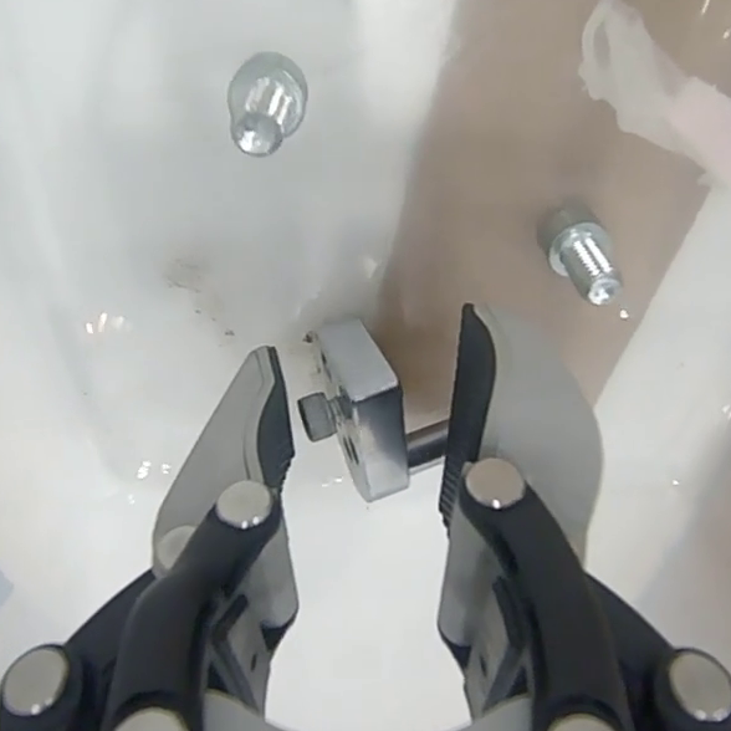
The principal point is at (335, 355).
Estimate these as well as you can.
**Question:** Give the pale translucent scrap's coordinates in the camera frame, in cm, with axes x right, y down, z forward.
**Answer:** (5.3, -4.6, 10.5)

